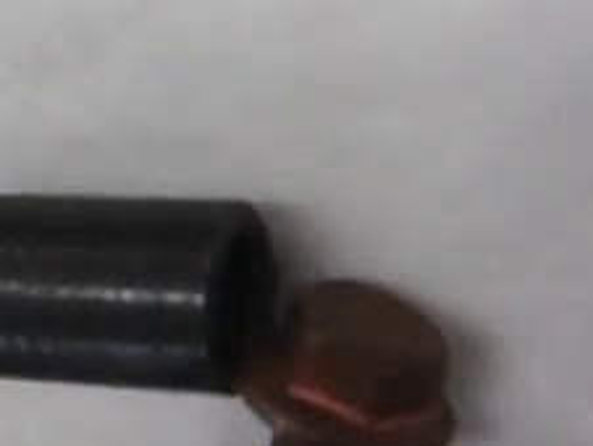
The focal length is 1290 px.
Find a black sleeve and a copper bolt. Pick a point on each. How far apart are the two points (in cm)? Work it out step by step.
Black sleeve: at (72, 295), depth ≈ 11.7 cm
Copper bolt: at (342, 384), depth ≈ 11.0 cm
Gap across the image ≈ 2.5 cm
Depth gap = 11.7 - 11.0 = 0.7 cm
Straight-line distance = √(gap across the image² + depth gap²) = √(2.5² + 0.7²) = 2.6 cm
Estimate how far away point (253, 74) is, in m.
0.126
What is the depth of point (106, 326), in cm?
11.6
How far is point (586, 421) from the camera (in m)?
0.121
